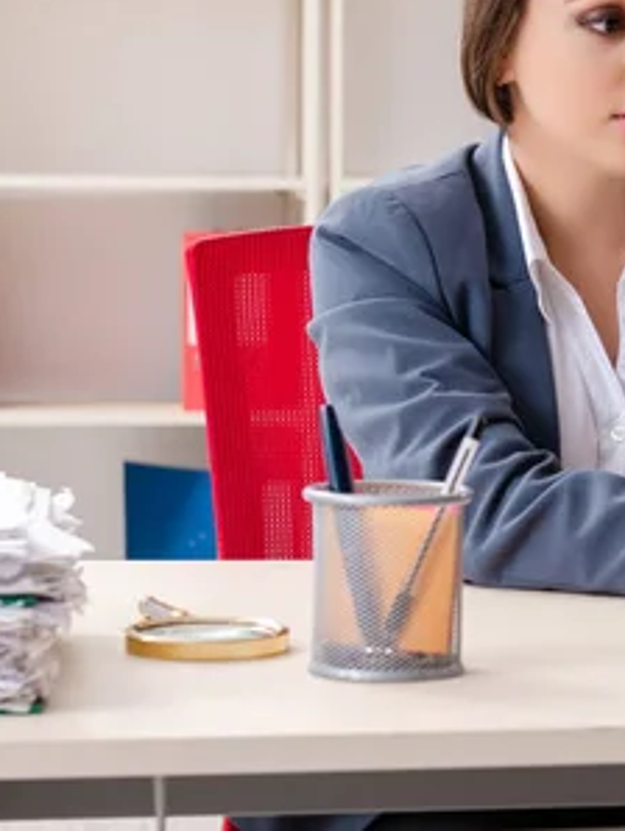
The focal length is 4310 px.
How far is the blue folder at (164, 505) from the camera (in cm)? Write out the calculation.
Opposite edges: (169, 466), (169, 560)
Real size across the line of sight ≈ 14.6 cm
Size in the image = 560 - 466 = 94 px
Distance from the camera = focal length × real size / size in the image = 4310 × 14.6 / 94 = 669.4 cm
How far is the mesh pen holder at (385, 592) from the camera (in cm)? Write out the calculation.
Opposite edges: (385, 480), (385, 681)
Real size across the line of sight ≈ 17.0 cm
Size in the image = 681 - 480 = 201 px
Distance from the camera = focal length × real size / size in the image = 4310 × 17.0 / 201 = 364.5 cm
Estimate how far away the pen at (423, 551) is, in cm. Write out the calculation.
Opposite edges: (480, 419), (389, 638)
Real size across the line of sight ≈ 20.0 cm
Size in the image = √((480 - 389)² + (638 - 419)²) = 237 px
Distance from the camera = focal length × real size / size in the image = 4310 × 20.0 / 237 = 363.7 cm
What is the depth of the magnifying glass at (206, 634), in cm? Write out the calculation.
Opposite edges: (131, 623), (282, 654)
Real size across the line of sight ≈ 13.8 cm
Size in the image = √((282 - 131)² + (654 - 623)²) = 154 px
Distance from the camera = focal length × real size / size in the image = 4310 × 13.8 / 154 = 386.2 cm
